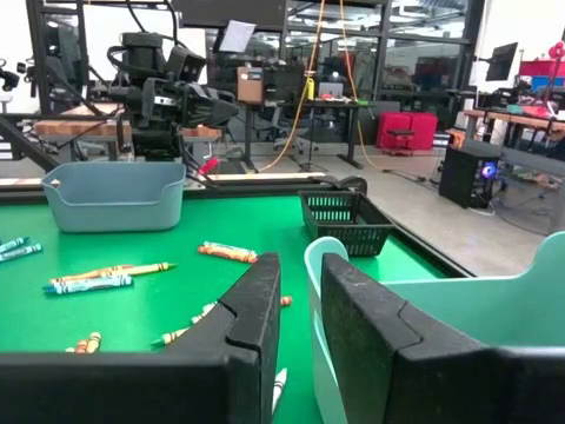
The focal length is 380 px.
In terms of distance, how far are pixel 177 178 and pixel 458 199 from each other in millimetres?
3426

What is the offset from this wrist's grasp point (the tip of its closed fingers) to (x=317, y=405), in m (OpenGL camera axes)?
(0.019, -0.131, -0.186)

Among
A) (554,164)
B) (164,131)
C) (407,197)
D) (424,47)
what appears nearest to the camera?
(164,131)

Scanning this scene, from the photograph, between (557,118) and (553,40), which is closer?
(557,118)

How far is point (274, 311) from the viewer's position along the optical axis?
0.080 meters

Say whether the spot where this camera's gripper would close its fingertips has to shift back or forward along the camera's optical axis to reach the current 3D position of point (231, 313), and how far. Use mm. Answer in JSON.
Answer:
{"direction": "back", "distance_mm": 40}

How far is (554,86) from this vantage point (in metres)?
3.309

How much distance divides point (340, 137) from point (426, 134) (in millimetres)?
1255

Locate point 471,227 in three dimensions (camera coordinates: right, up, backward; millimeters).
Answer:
(1458, -122, -2996)

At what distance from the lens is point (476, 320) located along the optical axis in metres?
0.349

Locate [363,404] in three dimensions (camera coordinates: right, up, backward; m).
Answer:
(0.016, -0.038, -0.076)

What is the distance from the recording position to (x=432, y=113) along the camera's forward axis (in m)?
5.460

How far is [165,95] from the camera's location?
0.539m

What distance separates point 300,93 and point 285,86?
18.8 centimetres

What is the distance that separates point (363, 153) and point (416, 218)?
7.377 ft

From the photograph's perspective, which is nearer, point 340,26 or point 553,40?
point 553,40

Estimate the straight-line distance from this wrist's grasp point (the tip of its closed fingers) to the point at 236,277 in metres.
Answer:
0.372

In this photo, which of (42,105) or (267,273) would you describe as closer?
(267,273)

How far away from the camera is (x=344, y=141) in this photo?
17.335 ft

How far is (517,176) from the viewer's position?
142.32 inches

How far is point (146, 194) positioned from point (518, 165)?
3406 millimetres

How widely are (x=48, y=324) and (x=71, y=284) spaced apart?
6.1cm

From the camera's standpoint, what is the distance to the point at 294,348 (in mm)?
357

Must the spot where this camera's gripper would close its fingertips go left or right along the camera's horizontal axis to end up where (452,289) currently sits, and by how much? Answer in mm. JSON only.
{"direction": "right", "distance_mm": 141}

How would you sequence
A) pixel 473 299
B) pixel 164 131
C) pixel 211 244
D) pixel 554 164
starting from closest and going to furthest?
pixel 473 299 → pixel 211 244 → pixel 164 131 → pixel 554 164

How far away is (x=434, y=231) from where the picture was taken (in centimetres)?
287.8

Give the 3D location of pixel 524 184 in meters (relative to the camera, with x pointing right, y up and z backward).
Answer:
(2.199, 0.253, -3.528)
